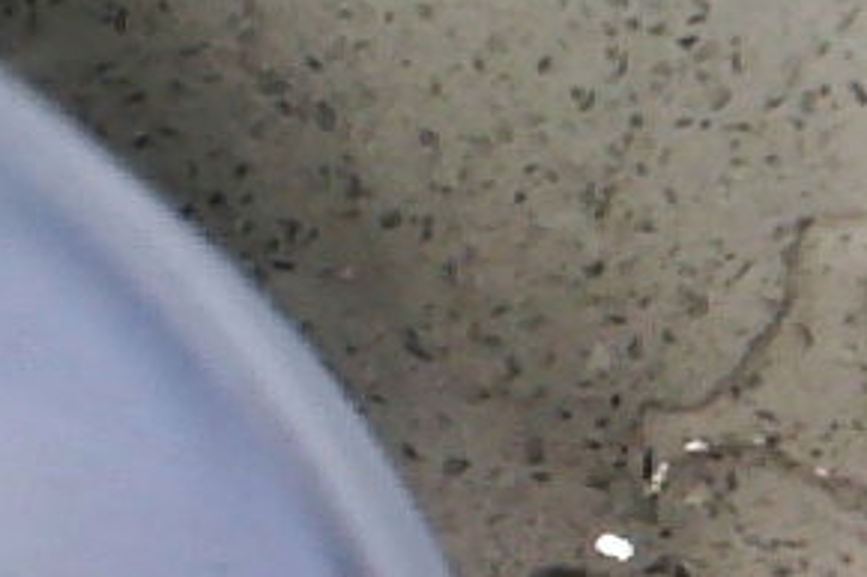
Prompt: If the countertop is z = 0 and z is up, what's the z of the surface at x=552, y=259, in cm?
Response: about 0.0 cm

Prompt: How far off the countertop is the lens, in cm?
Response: about 16.8 cm

